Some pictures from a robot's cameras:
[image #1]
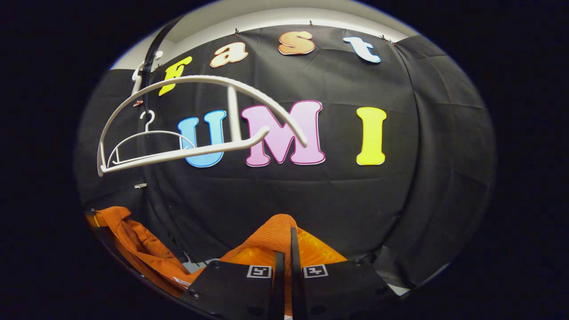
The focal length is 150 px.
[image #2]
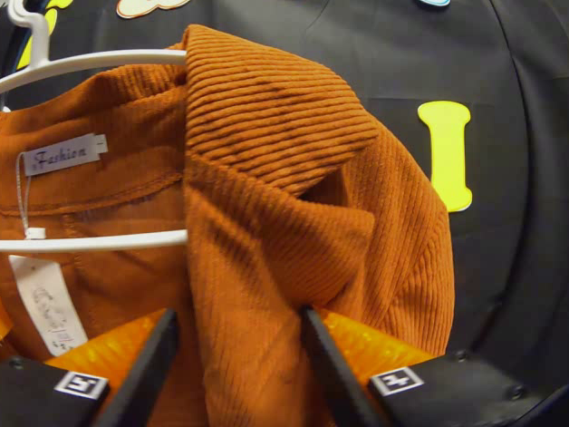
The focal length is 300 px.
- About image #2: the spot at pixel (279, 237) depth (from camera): 0.106 m
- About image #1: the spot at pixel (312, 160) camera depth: 0.594 m
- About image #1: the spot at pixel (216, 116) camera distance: 0.593 m
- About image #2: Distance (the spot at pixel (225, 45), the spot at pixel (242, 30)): 0.607 m
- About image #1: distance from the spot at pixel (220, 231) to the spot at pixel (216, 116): 0.746 m
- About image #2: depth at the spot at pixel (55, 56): 0.496 m
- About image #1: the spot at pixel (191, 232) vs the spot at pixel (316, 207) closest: the spot at pixel (316, 207)
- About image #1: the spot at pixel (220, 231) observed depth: 0.720 m
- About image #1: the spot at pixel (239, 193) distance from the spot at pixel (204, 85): 0.683 m
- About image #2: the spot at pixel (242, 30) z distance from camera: 0.545 m
